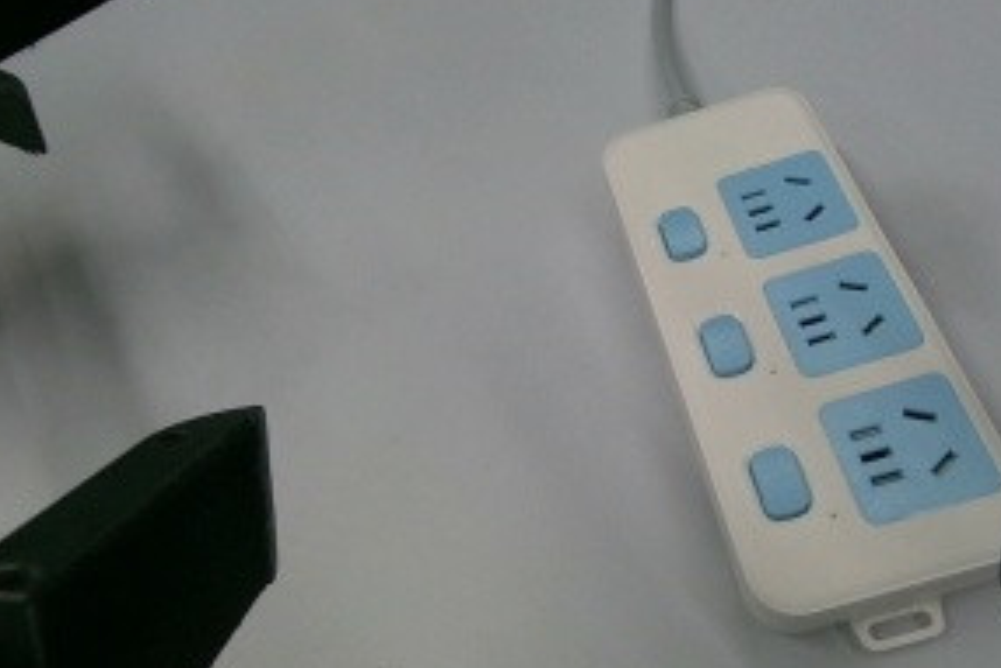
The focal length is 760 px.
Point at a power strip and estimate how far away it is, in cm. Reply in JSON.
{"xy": [855, 459], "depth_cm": 19.0}
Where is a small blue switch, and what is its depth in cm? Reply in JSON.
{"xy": [785, 491], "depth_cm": 18.9}
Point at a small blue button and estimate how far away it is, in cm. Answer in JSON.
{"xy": [722, 330], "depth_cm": 21.4}
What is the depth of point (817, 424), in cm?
19.6
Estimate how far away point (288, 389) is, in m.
0.275
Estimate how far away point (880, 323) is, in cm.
20.6
